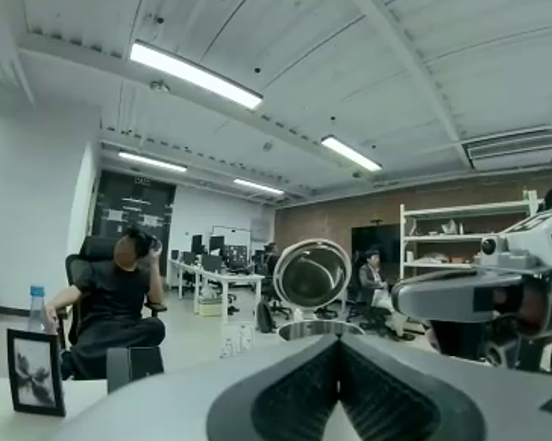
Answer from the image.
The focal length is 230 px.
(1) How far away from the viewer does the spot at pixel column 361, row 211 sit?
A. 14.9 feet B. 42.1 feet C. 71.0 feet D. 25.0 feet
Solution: A. 14.9 feet
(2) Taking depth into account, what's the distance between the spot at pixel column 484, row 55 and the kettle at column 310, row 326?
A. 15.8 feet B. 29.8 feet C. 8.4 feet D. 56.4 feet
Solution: C. 8.4 feet
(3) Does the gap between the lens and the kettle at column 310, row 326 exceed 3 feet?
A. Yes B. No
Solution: B. No
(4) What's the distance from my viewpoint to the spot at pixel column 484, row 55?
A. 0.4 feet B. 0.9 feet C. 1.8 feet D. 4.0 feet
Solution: D. 4.0 feet
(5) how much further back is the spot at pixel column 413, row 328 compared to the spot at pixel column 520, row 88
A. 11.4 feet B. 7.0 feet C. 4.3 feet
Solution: C. 4.3 feet
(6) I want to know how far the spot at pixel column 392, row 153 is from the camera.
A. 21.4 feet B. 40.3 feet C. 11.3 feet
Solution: C. 11.3 feet
